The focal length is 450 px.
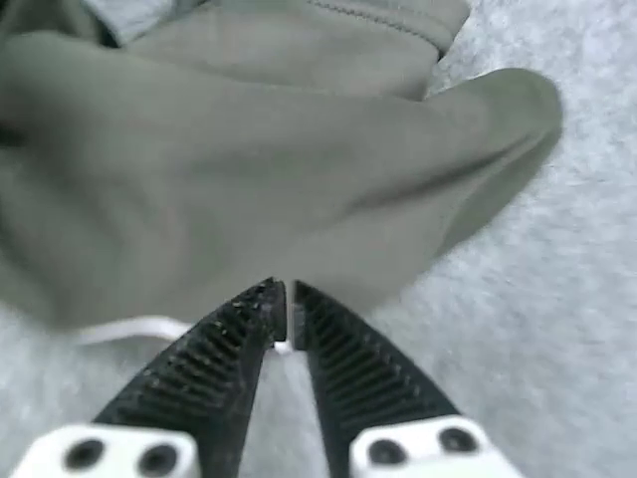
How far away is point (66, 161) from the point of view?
163mm

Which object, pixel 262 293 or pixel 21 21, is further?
pixel 21 21

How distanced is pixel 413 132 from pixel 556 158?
0.225 feet

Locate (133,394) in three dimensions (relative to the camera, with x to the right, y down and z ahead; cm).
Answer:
(-3.5, 3.1, 8.8)

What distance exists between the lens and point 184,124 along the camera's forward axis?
0.161 metres

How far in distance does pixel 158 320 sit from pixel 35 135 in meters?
0.079

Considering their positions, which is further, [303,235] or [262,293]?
[303,235]

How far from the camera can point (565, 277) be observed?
195mm

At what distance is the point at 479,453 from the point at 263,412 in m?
0.132

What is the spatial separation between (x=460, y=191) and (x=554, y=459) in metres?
0.134

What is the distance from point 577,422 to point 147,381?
0.197m

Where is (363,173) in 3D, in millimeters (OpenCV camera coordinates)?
(19, -22, 169)

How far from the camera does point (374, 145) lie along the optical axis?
6.56 inches

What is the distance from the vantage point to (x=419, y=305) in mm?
190

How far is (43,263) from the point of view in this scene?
16.7 centimetres

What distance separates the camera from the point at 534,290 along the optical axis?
194mm

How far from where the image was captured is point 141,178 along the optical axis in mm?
163

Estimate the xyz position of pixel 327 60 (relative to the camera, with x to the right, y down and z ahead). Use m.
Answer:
(0.005, -0.063, 0.165)

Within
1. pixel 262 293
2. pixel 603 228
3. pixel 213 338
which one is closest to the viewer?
pixel 213 338

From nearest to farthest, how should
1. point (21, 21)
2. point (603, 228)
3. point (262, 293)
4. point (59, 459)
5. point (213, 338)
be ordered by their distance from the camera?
point (59, 459)
point (213, 338)
point (262, 293)
point (21, 21)
point (603, 228)

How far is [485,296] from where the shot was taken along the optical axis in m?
0.193
